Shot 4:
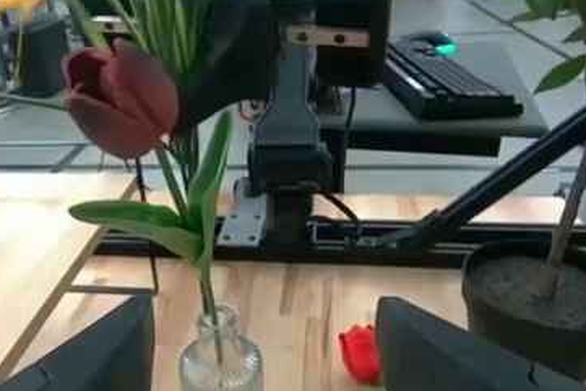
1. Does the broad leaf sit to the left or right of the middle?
Left.
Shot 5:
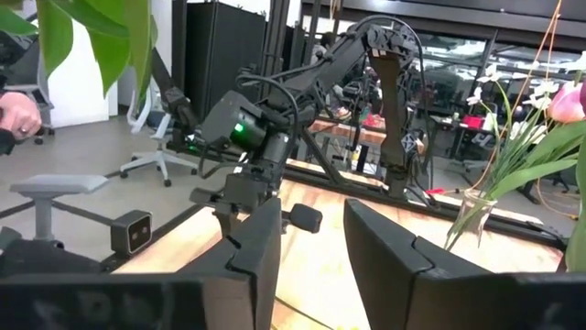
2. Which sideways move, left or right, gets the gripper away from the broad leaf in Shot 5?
Left.
